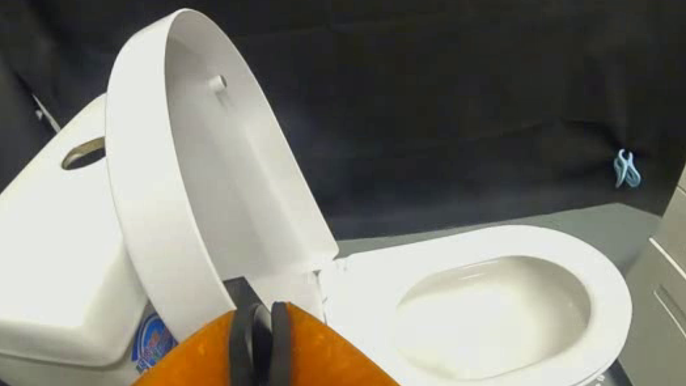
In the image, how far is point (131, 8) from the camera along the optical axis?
772 mm

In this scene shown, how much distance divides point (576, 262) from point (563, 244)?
51 mm

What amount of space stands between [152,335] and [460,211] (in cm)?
121.9

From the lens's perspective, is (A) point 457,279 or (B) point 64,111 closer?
(A) point 457,279

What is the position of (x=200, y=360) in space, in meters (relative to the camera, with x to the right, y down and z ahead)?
(-0.037, 0.055, 0.108)

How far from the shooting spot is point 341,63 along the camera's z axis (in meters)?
0.94

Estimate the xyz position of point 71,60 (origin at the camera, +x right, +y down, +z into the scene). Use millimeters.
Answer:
(-652, -360, 842)

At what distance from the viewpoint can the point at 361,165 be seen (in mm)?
1152

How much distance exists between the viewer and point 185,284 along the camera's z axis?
0.462 ft

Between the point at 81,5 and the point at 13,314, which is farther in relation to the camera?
the point at 81,5

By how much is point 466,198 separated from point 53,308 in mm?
1236

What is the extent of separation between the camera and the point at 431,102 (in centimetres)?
104.1

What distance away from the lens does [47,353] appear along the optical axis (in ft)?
0.58

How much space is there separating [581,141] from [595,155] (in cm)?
9.3

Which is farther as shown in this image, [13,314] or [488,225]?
[488,225]

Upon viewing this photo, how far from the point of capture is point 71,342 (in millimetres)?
167

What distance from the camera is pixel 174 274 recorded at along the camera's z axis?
0.460 ft

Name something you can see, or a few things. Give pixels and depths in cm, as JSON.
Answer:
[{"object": "toilet", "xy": [485, 310], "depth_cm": 67.5}]
